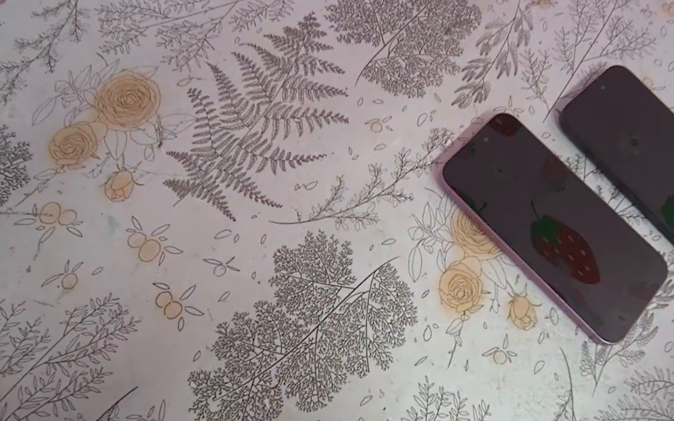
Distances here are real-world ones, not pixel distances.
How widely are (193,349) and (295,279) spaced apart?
6.2 cm

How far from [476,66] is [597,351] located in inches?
7.59

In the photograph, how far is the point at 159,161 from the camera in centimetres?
29.1

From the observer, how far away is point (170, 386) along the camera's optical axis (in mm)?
241

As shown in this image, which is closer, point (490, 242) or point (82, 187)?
point (490, 242)

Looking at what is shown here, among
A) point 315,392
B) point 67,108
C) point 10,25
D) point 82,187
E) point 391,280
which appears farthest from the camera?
point 10,25

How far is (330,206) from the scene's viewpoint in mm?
277

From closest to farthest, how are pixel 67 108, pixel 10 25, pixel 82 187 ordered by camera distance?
pixel 82 187 → pixel 67 108 → pixel 10 25

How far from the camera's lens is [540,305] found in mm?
249

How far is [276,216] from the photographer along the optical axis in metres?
0.28

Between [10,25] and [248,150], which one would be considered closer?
[248,150]

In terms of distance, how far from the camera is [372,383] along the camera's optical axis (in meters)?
0.24

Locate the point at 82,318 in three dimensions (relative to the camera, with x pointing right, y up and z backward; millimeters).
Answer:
(-131, -54, -257)

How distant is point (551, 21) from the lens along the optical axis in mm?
328

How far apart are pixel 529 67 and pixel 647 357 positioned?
19.5 centimetres

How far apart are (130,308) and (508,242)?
21.2cm

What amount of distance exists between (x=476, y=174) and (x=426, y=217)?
4.1cm

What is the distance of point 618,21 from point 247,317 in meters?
0.33

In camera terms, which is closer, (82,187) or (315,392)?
(315,392)

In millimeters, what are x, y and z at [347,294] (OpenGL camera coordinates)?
(7, -45, -257)

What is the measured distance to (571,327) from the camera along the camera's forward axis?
0.24 m

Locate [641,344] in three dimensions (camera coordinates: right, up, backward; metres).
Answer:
(0.178, -0.073, -0.238)

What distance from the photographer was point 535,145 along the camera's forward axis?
277 millimetres
